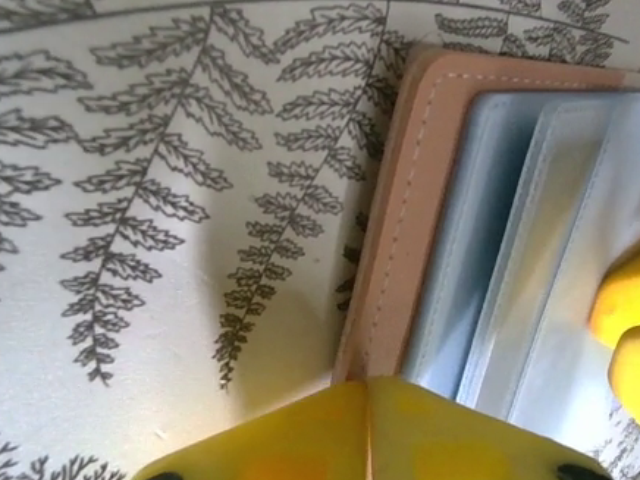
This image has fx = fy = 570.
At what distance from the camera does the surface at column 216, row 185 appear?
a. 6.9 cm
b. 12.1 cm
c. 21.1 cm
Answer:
a. 6.9 cm
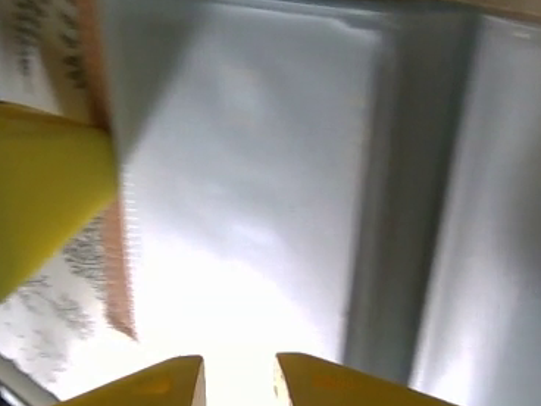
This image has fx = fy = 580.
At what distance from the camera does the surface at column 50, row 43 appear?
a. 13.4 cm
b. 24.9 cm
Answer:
a. 13.4 cm
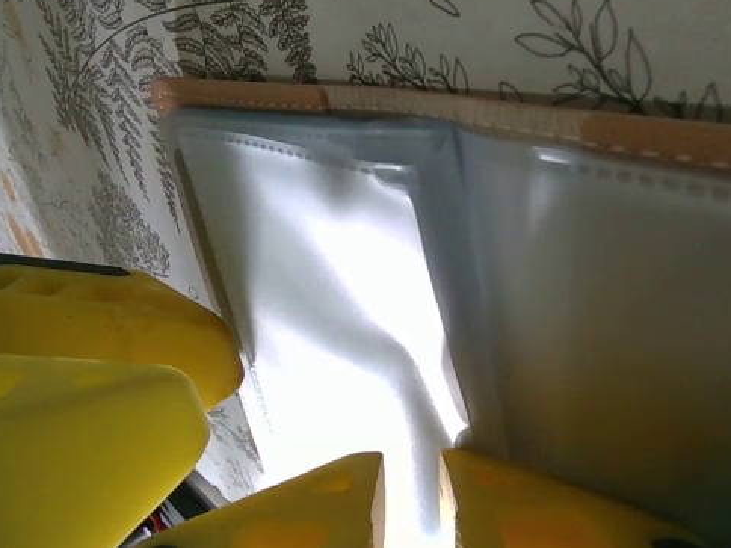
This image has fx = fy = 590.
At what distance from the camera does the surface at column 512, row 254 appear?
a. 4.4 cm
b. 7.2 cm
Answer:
b. 7.2 cm
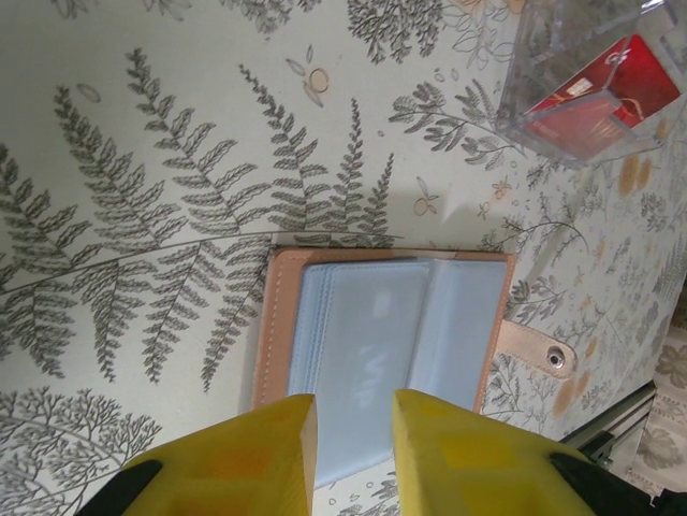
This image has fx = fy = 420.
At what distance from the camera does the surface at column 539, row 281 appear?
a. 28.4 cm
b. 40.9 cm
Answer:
a. 28.4 cm
